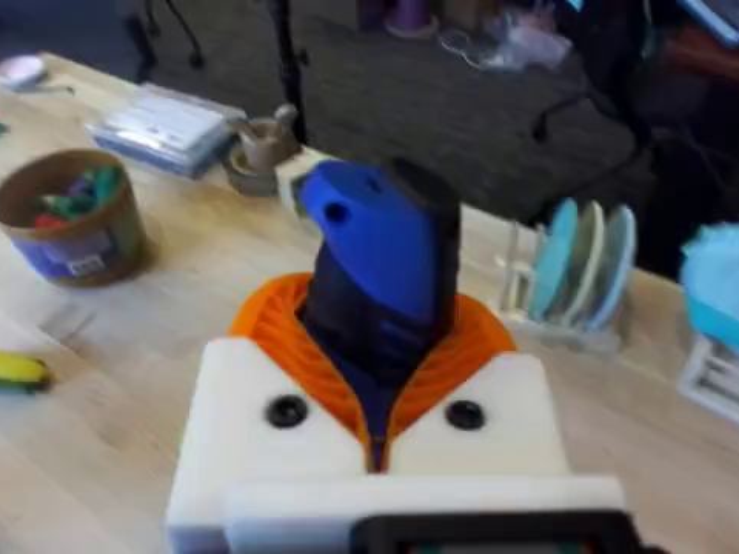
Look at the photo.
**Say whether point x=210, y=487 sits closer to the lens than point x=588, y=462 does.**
Yes

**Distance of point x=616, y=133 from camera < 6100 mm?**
Yes

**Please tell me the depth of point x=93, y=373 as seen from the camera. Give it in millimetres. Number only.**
554

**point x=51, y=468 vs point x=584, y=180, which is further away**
point x=584, y=180

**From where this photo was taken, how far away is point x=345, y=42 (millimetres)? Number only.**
3318

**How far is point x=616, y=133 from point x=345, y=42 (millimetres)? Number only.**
1636

